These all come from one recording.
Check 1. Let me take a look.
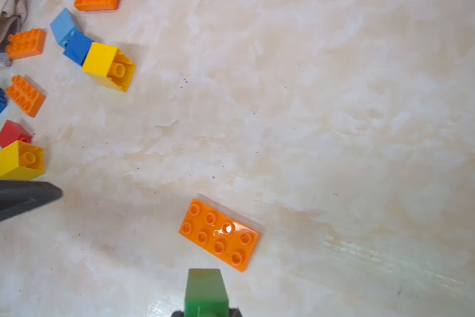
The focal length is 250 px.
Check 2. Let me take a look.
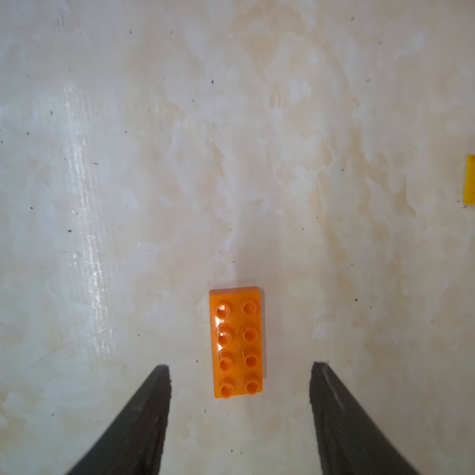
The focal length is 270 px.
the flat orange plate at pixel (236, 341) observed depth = 167 millimeters
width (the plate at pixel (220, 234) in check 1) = 32 millimeters
